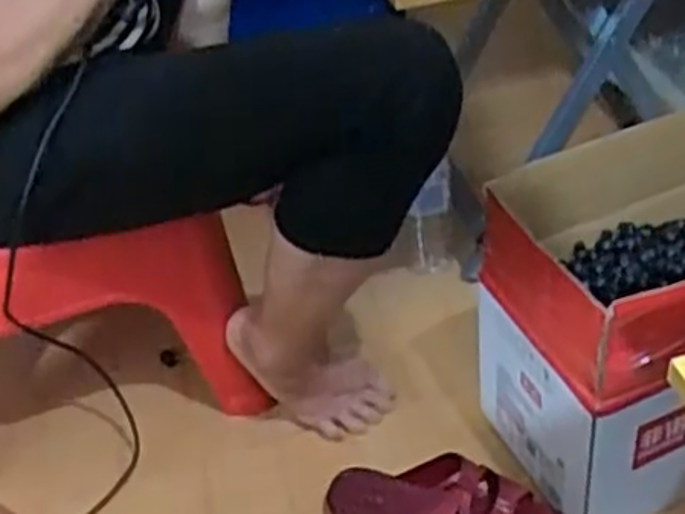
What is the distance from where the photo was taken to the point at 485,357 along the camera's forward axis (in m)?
1.010

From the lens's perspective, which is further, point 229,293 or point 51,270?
point 229,293

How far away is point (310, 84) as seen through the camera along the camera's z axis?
2.639 feet

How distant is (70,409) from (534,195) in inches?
23.26

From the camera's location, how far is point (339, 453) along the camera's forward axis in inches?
41.65

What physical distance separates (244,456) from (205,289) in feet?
0.708

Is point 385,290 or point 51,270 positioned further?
point 385,290

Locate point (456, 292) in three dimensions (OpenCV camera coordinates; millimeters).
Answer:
(150, 46, 1253)

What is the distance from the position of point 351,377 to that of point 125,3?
1.602ft

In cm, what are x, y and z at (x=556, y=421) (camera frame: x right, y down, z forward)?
(19.9, 15.3, 89.1)

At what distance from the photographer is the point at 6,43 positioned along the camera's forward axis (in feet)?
2.443

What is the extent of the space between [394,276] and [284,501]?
1.224ft

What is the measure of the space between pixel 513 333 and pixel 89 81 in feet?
1.498

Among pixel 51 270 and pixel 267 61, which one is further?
pixel 51 270

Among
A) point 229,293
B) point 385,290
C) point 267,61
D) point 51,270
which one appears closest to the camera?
point 267,61

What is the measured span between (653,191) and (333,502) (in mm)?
470

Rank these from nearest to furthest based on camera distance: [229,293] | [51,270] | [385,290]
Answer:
[51,270]
[229,293]
[385,290]

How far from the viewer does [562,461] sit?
91.0 centimetres

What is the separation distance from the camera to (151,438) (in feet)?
3.592

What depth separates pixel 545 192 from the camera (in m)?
0.940

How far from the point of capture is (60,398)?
1160 millimetres

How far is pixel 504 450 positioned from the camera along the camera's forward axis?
3.522 feet

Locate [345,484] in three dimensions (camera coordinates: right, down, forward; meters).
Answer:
(0.004, 0.235, 1.004)
